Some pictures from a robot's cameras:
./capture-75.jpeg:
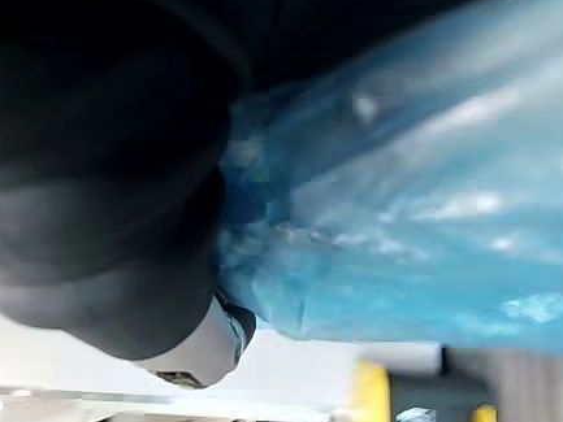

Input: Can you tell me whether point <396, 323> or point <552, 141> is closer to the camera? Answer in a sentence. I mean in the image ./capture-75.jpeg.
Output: Pretty sure it's point <552, 141>.
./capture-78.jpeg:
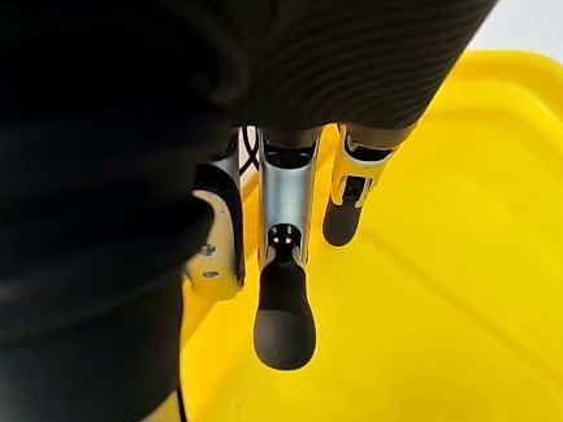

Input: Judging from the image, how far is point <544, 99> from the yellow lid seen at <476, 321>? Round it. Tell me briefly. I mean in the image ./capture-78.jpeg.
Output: Close to 12 centimeters.
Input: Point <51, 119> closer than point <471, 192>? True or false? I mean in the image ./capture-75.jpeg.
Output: True
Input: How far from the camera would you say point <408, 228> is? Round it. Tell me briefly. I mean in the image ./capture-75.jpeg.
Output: Close to 9 centimeters.
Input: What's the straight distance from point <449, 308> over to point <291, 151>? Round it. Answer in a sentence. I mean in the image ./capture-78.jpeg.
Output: I'd say 14 centimeters.
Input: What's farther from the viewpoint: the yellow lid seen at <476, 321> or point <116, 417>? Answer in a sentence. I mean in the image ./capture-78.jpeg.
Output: The yellow lid seen at <476, 321> is the farther one.
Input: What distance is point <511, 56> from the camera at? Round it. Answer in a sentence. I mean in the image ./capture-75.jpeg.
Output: It's about 8 centimeters away.
